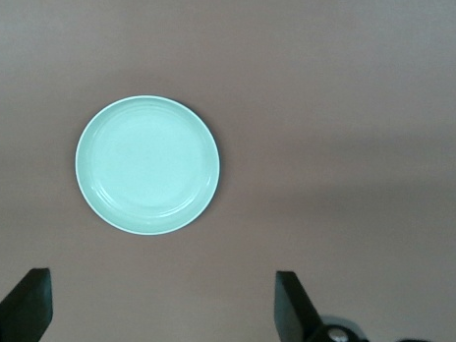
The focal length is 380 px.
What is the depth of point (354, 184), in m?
0.544
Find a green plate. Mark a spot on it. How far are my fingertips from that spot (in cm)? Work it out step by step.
Where the fingertips would meet: pixel (167, 279), depth ≈ 16.4 cm
Green plate: pixel (146, 154), depth ≈ 53.9 cm
Forward = object depth - fingertip depth = 53.9 - 16.4 = 37.5 cm
Right of the fingertips ≈ -5.3 cm
Down from the fingertips ≈ -4.0 cm
Distance = √(forward² + right² + down²) = √(37.5² + (-5.3)² + (-4.0)²) = 38.1 cm
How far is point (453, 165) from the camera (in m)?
0.534
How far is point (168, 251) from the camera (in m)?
0.573
